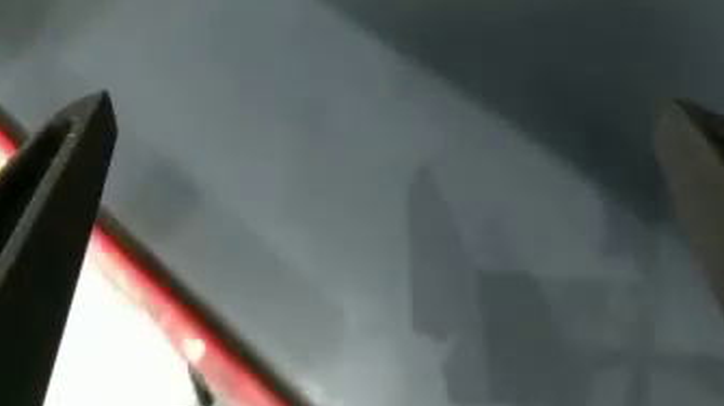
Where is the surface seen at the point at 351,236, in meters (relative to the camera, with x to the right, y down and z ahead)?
(-0.005, 0.014, 0.309)

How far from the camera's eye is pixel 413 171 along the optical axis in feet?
1.031

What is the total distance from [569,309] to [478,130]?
0.085 meters

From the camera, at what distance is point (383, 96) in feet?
1.072

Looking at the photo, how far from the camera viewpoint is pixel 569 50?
321 mm

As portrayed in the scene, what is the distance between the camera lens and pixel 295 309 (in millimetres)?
303

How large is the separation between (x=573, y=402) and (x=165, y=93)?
0.227 m

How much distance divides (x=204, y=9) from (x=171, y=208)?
0.103 meters

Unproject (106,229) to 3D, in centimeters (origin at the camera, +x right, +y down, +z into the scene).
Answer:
(-11.7, 1.2, 32.3)

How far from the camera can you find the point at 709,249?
10.9 cm

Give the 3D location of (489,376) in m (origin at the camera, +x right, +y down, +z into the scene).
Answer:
(0.050, 0.068, 0.286)

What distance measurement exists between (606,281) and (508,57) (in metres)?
0.109

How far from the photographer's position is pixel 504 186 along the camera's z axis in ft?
1.009

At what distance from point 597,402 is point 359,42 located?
7.35 inches

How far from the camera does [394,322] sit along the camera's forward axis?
297mm

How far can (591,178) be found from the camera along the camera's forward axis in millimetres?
304

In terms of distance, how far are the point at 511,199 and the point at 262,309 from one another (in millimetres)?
116

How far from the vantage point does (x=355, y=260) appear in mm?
306
